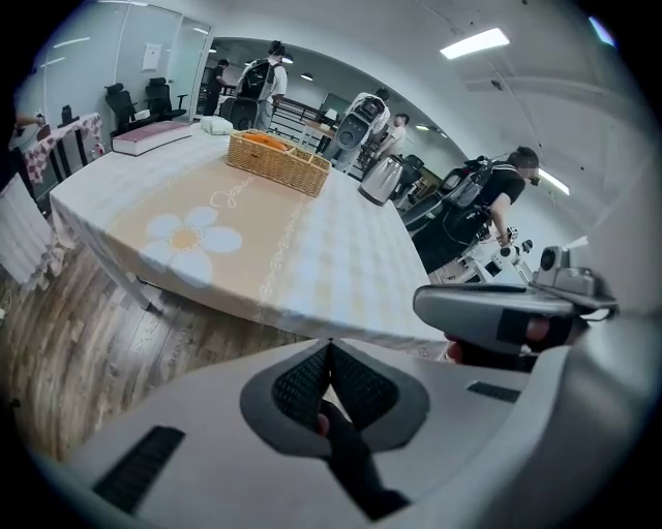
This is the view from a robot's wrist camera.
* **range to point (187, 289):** 192 mm
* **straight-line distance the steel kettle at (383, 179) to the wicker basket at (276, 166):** 450 mm
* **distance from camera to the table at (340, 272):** 313 mm
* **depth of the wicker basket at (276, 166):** 383 mm
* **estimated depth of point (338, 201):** 511 mm
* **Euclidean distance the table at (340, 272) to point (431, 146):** 5420 mm
